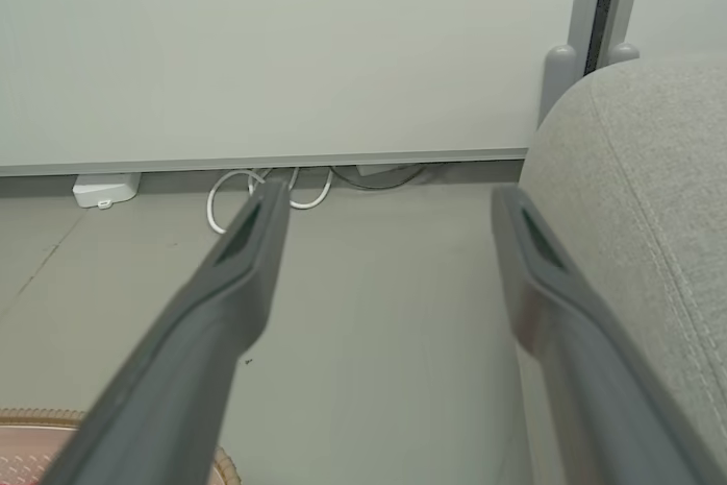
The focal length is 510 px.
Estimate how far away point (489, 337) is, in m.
0.593
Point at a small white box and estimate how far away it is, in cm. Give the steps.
Position in the image: (99, 189)
Edge pixels: (73, 192), (136, 190)
Span in the image = √((136 - 73)² + (192 - 190)²) = 63 px
Physical span ≈ 9.8 cm
Depth = focal length × physical span / span in the image = 510 × 9.8 / 63 = 79.3 cm
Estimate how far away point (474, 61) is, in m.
0.672
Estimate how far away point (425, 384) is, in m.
0.550
